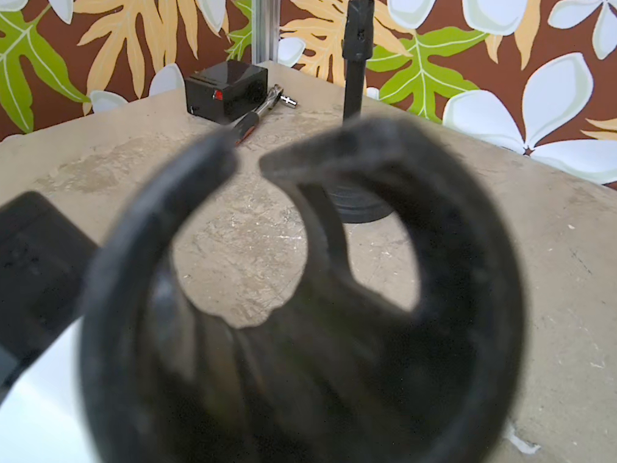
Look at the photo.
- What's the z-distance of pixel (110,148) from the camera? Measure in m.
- Around 0.472 m.
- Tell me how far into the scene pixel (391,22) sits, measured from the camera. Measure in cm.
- Around 60.9 cm.
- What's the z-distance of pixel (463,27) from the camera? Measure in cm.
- Around 54.8 cm.
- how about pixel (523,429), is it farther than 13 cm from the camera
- Yes.
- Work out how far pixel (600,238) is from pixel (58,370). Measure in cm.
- Around 46.0 cm.
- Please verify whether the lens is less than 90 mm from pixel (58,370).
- Yes.
